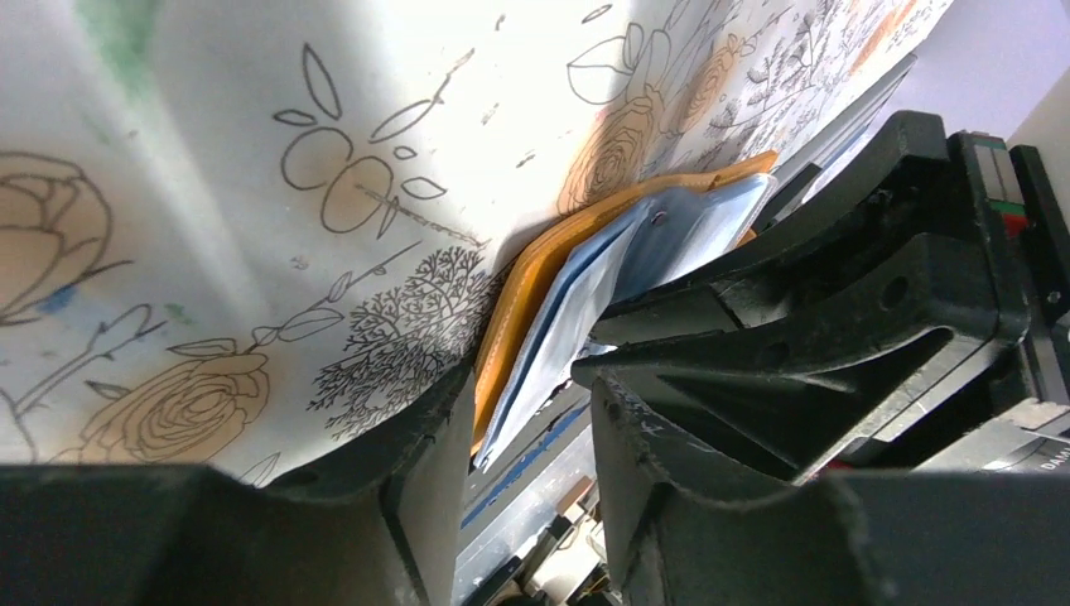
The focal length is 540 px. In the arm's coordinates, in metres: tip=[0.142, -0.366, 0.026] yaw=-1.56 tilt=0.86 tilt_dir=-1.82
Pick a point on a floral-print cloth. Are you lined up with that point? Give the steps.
Floral-print cloth: at (292, 167)
Where the gripper would land if it went straight down: (505, 356)
Offset right in the image ≈ -0.025 m
Offset up in the image ≈ 0.089 m
Image right, in the arm's axes = (cos(yaw), sin(yaw)) = (cos(-1.56), sin(-1.56)) = (0.011, -1.000)
Image up, in the arm's axes = (-sin(yaw), cos(yaw)) = (1.000, 0.011)
Move = offset right · image right + offset up · image up = -0.025 · (0.011, -1.000) + 0.089 · (1.000, 0.011) = (0.089, 0.026) m
New position = tip + move = (0.142, -0.366) + (0.089, 0.026) = (0.231, -0.340) m
Distance to move = √(0.089² + 0.026²) = 0.093 m
Lined up (within 0.02 m)? 0.093 ≥ 0.02, so no
